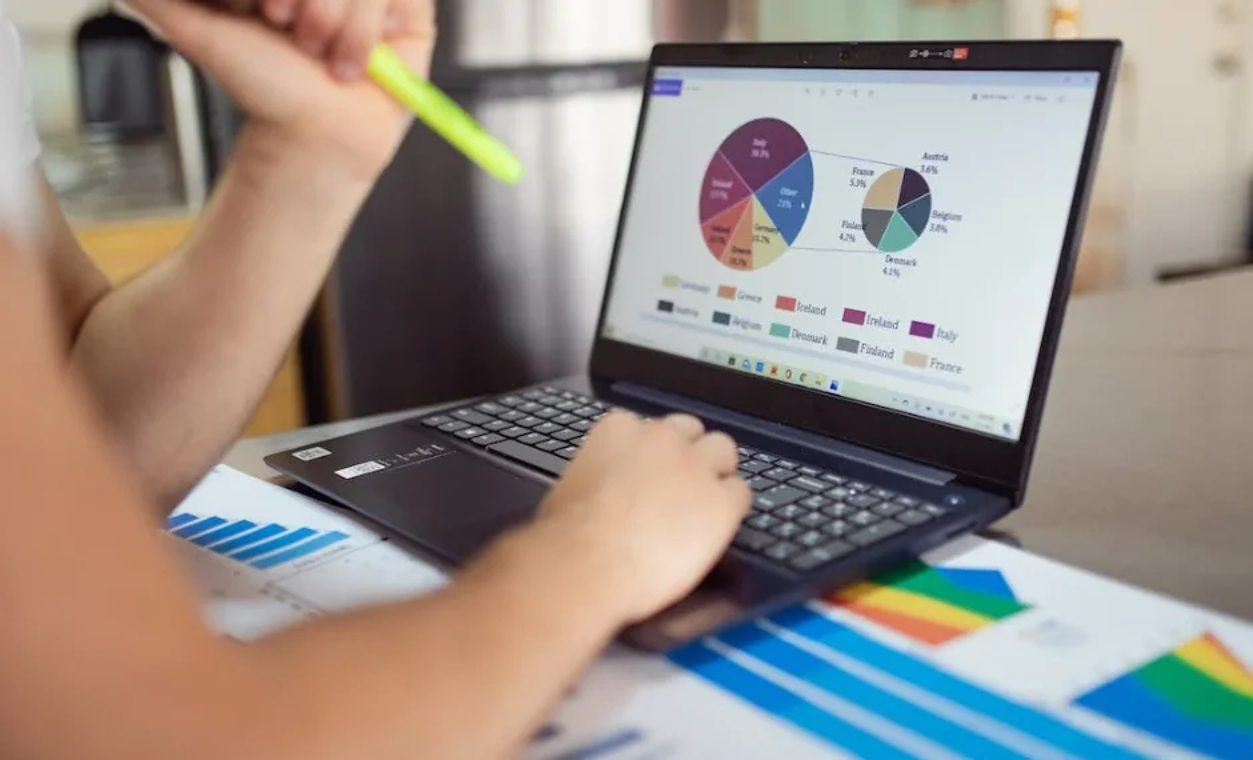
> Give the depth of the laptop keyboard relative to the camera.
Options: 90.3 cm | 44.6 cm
90.3 cm
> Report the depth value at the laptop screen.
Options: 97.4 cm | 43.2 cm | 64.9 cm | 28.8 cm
97.4 cm
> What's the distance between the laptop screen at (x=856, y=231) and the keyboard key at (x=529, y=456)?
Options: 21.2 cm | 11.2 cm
21.2 cm
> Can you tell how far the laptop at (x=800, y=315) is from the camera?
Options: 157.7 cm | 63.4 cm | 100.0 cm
100.0 cm
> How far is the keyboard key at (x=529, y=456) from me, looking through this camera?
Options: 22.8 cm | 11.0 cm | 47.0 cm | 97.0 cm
97.0 cm
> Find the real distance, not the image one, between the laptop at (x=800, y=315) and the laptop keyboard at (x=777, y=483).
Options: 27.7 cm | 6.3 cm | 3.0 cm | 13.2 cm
13.2 cm
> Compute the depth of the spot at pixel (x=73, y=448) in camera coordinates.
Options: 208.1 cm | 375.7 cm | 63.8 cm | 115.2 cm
63.8 cm
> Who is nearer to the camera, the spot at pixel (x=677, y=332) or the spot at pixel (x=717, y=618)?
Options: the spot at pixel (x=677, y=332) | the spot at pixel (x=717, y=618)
the spot at pixel (x=717, y=618)
